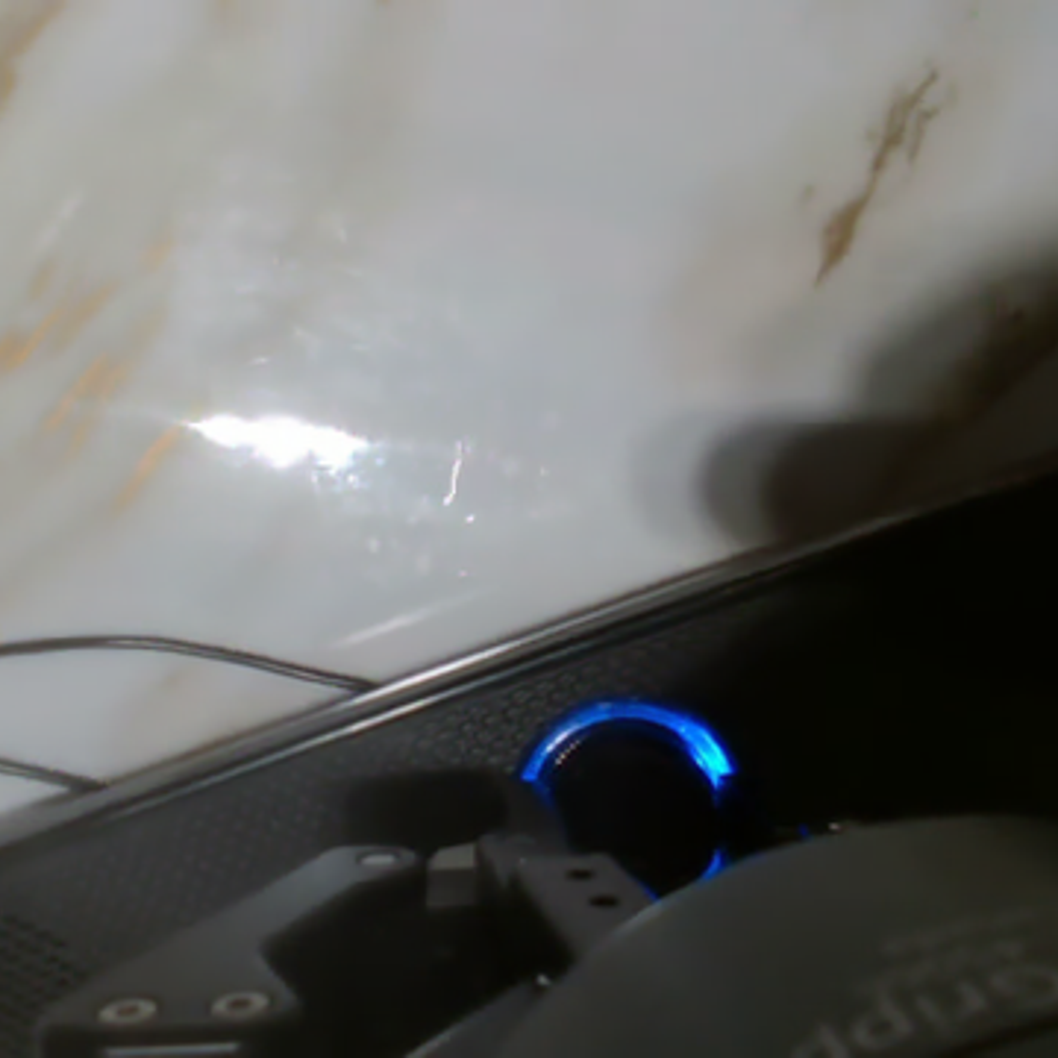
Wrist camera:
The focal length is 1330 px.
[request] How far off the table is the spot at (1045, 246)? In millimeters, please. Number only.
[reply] 0
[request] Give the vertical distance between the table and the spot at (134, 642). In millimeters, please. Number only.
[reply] 0
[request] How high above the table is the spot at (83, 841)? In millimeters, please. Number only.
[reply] 66
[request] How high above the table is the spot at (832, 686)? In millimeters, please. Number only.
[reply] 61
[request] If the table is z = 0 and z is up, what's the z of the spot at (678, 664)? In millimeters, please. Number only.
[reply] 62
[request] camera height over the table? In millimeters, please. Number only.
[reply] 272
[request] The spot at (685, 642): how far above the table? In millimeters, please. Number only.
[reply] 62
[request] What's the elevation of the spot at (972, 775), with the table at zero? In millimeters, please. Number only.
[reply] 59
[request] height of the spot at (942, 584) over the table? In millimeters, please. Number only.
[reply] 61
